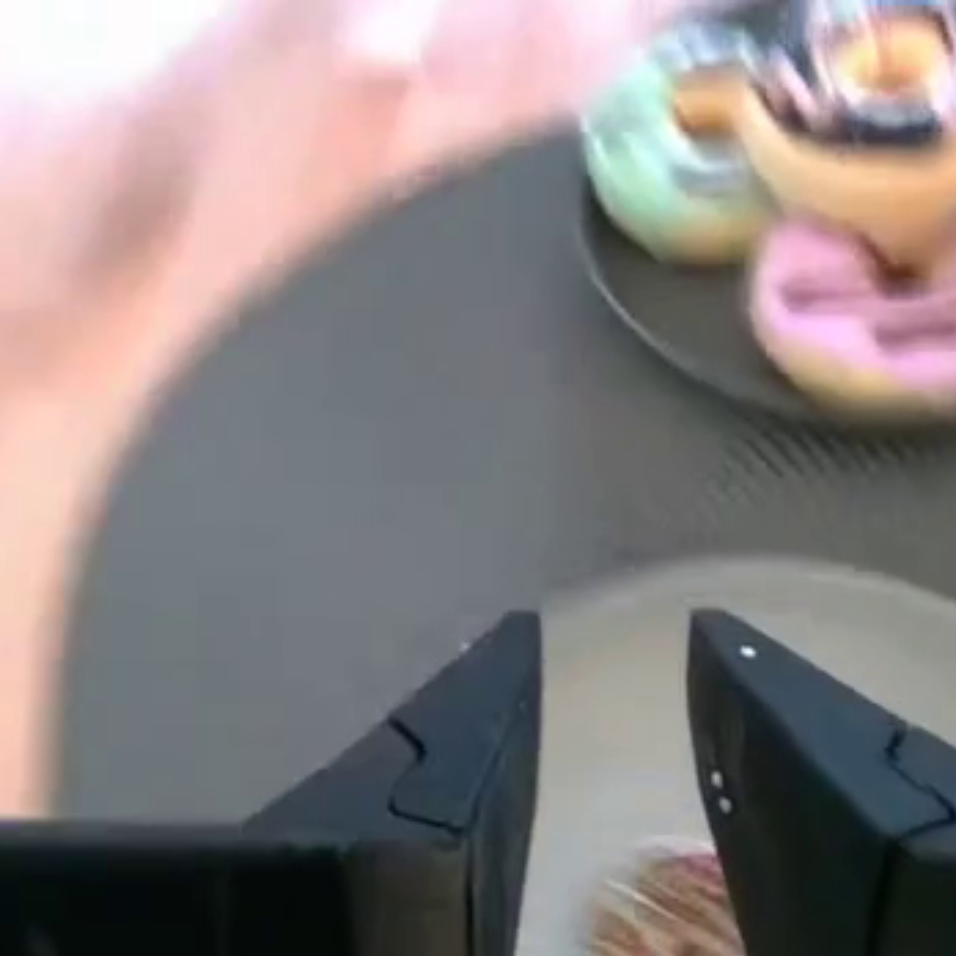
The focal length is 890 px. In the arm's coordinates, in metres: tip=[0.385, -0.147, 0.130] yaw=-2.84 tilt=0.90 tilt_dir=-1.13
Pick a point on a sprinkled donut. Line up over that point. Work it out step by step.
Sprinkled donut: pixel (671, 921)
Where the gripper would land: (645, 847)
Offset right in the image ~ 0.005 m
Offset up in the image ~ -0.018 m
Image right, in the arm's axes = (cos(yaw), sin(yaw)) = (cos(-2.84), sin(-2.84)) = (-0.955, -0.297)
Image up, in the arm's axes = (-sin(yaw), cos(yaw)) = (0.297, -0.955)
Move = offset right * image right + offset up * image up = 0.005 * (-0.955, -0.297) + (-0.018) * (0.297, -0.955) = (-0.010, 0.016) m
New position = tip + move = (0.385, -0.147) + (-0.010, 0.016) = (0.375, -0.131) m
Distance to move = sqrt((-0.010)**2 + 0.016**2) = 0.019 m
Lined up before moving (within 0.02 m)? 0.019 < 0.02, so yes
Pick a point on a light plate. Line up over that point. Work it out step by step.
Light plate: pixel (943, 660)
Where the gripper would land: (645, 847)
Offset right in the image ~ 0.076 m
Offset up in the image ~ 0.040 m
Image right, in the arm's axes = (cos(yaw), sin(yaw)) = (cos(-2.84), sin(-2.84)) = (-0.955, -0.297)
Image up, in the arm's axes = (-sin(yaw), cos(yaw)) = (0.297, -0.955)
Move = offset right * image right + offset up * image up = 0.076 * (-0.955, -0.297) + 0.040 * (0.297, -0.955) = (-0.061, -0.061) m
New position = tip + move = (0.385, -0.147) + (-0.061, -0.061) = (0.324, -0.208) m
Distance to move = sqrt((-0.061)**2 + (-0.061)**2) = 0.086 m
Lined up before moving (within 0.02 m)? 0.086 >= 0.02, so no
